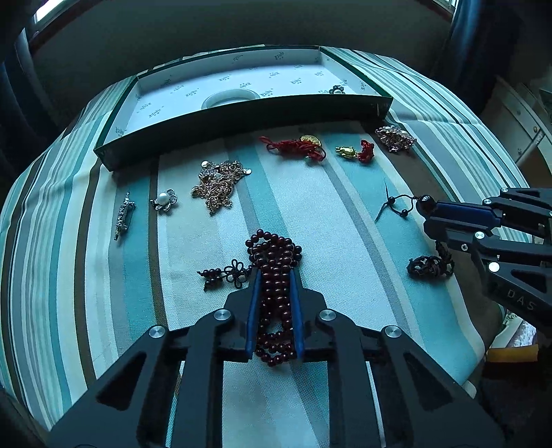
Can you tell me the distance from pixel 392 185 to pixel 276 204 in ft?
0.35

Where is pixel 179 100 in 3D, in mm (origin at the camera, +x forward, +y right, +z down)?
(231, -131, -167)

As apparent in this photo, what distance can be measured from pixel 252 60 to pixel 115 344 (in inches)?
16.23

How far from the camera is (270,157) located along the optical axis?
0.582ft

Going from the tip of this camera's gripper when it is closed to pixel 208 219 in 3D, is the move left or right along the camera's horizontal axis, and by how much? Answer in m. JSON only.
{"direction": "left", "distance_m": 0.048}

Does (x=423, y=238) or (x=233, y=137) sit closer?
(x=423, y=238)

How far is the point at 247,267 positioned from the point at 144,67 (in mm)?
607

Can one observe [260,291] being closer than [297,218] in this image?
Yes

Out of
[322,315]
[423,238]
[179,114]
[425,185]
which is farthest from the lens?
[179,114]

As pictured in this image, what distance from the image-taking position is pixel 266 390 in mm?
94

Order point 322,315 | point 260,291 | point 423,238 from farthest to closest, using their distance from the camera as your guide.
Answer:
point 423,238, point 260,291, point 322,315

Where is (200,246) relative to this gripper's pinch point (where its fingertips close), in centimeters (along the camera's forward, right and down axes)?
(0.7, -5.1, -1.9)

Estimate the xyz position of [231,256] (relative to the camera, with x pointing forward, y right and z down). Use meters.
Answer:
(0.135, -0.029, 0.021)

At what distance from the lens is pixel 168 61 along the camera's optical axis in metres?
0.38

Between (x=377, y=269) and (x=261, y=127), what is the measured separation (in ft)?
0.54

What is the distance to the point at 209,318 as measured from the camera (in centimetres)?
7.5

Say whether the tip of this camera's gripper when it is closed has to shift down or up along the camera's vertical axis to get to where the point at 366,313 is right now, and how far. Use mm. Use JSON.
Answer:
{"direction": "down", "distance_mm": 22}

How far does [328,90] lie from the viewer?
246mm

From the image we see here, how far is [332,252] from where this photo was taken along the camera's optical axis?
138 mm

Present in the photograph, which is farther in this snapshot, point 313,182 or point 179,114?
point 179,114

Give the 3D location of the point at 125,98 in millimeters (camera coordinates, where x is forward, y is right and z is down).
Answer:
(204, -213, -178)

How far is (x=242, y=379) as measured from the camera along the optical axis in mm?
98

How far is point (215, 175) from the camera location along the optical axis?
0.527 feet

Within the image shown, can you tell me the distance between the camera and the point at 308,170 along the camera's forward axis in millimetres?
172

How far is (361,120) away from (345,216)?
0.456 feet

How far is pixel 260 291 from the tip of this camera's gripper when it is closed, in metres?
0.03

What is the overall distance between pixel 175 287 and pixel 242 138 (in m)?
0.14
